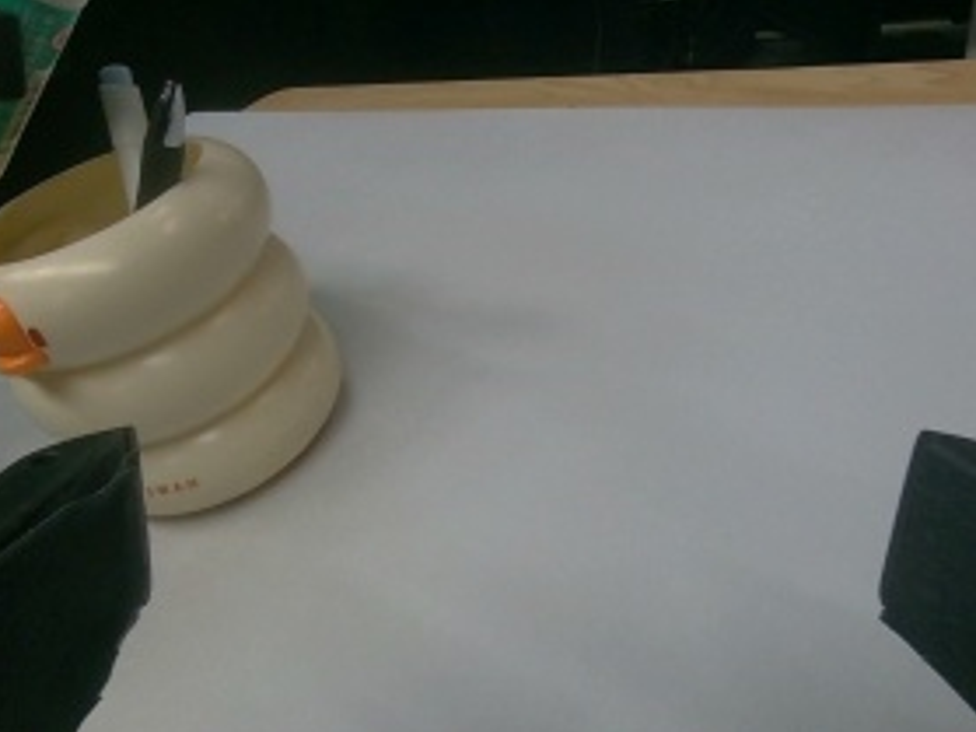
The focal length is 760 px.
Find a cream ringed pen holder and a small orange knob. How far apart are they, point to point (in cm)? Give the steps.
Cream ringed pen holder: pixel (141, 320), depth ≈ 20.7 cm
Small orange knob: pixel (12, 341), depth ≈ 19.9 cm
Gap in the image plane ≈ 3.2 cm
Depth gap = 20.7 − 19.9 = 0.8 cm
Distance = √(gap in the image plane² + depth gap²) = √(3.2² + 0.8²) = 3.3 cm
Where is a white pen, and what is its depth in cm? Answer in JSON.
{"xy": [124, 117], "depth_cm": 24.7}
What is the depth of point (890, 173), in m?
0.297
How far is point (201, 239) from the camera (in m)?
0.211
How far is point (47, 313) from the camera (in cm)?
19.8
